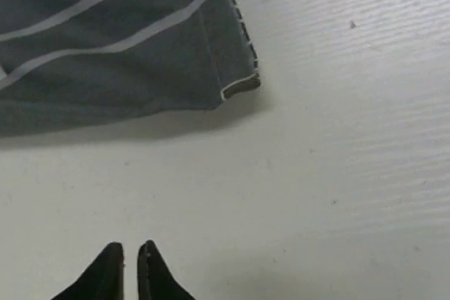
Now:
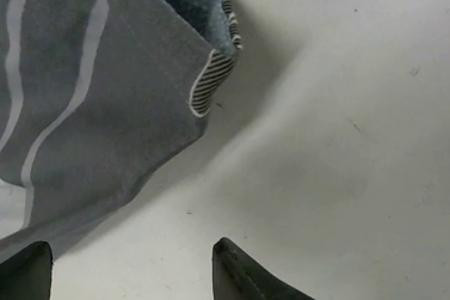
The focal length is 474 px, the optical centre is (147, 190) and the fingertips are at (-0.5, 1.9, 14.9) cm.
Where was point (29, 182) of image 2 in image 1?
[23, 73]
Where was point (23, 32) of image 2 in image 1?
out of view
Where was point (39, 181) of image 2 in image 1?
[38, 76]
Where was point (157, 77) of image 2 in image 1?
[201, 68]
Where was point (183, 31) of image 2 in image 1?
[246, 55]
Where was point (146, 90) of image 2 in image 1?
[184, 70]
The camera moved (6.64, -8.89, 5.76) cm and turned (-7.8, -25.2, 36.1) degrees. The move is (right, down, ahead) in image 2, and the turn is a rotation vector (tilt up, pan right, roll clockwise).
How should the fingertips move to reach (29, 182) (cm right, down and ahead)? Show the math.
In image 1: (23, 73)
Lens distortion: small
Without the rotation = (23, 73) rotated by (7.8, 25.2, -36.1) degrees = (156, 45)
Disparity in y = 45 − 182 = -137 px
Pixels from centre = 45 − 190 = -145 px
Depth = (focal length × move down − pixels from centre × move ahead) / disparity = (474 × (-8.89) − (-145) × 5.76) / (-137) = (-4213.86 − (-835.2)) / (-137) = -3378.66 / (-137) = 24.7 cm
Right of the camera = (x − centre x) × depth / focal length = (29 − 147) × 24.7 / 474 = -6.1 cm
Down from the camera = (y − centre y) × depth / focal length = (182 − 190) × 24.7 / 474 = -0.4 cm
Offset = (right, down, depth) − fingertips = (-6.1, -0.4, 24.7) − (-0.5, 1.9, 14.9) = (-5.6, -2.3, 9.8) cm
If I closed now, would that point be between the fingertips? no
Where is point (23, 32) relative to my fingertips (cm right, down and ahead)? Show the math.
In image 1: out of view, so can't triangulate
Depth ≈ 19.9 cm
Right of the camera = (x − centre x) × depth / focal length = (23 − 147) × 19.9 / 474 = -5.2 cm
Down from the camera = (y − centre y) × depth / focal length = (32 − 190) × 19.9 / 474 = -6.6 cm
Offset = (right, down, depth) − fingertips = (-5.2, -6.6, 19.9) − (-0.5, 1.9, 14.9) = (-4.7, -8.5, 5.0) cm
If I closed now, would that point be between the fingertips? no
